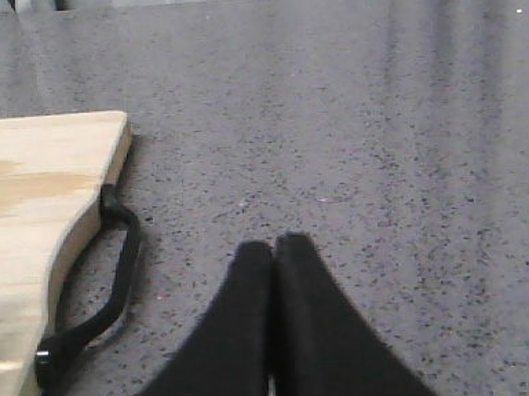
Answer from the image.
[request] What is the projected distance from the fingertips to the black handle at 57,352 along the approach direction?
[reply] 7.9 cm.
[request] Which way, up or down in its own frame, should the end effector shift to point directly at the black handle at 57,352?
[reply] Down.
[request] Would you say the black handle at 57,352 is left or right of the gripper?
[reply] Left.
